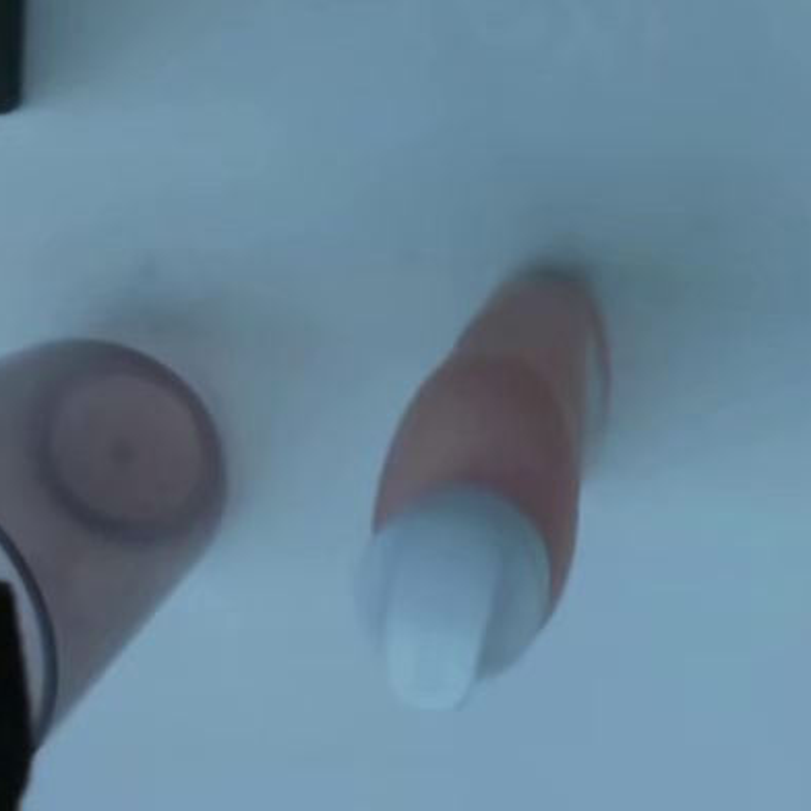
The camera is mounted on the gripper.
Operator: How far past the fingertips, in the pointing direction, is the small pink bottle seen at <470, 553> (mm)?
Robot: roughly 40 mm
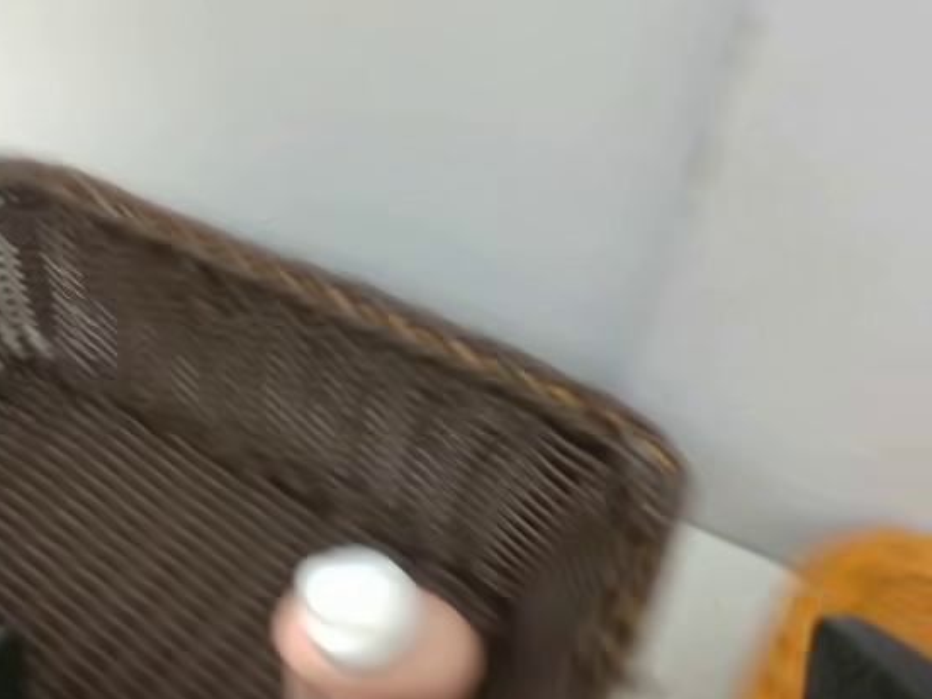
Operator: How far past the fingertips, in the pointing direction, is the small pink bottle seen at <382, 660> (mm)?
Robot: roughly 107 mm
